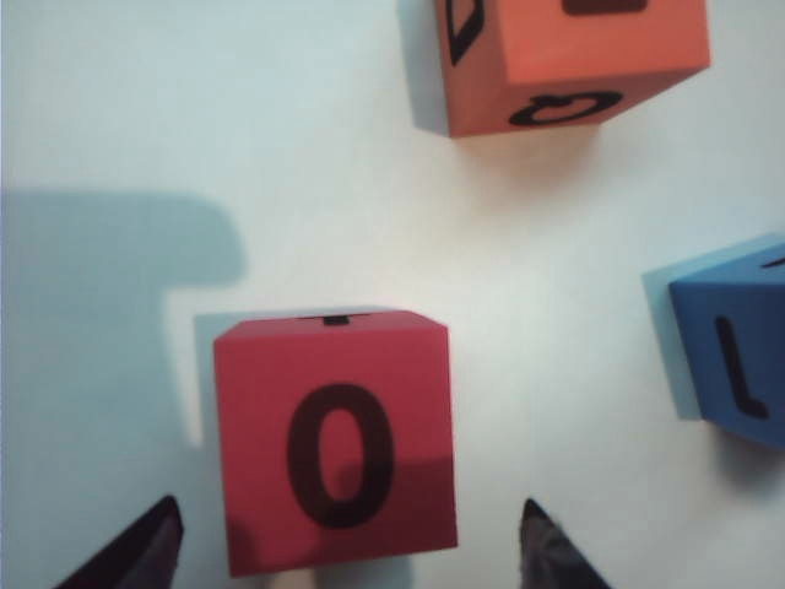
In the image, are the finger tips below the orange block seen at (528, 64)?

yes

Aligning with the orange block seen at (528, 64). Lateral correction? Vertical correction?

0.036 m to the right; 0.064 m up

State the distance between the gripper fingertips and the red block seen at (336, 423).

about 0.028 m

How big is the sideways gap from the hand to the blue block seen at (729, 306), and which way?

0.102 m to the right

